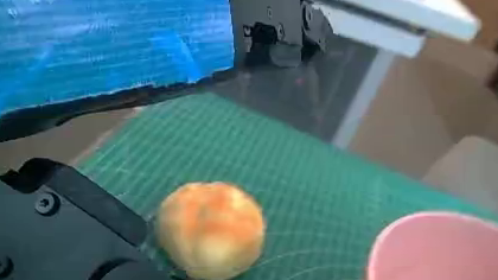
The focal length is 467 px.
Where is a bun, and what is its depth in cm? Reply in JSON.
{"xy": [210, 229], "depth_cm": 31.2}
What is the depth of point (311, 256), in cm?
38.3
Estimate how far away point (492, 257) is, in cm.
32.6
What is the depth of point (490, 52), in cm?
362.9
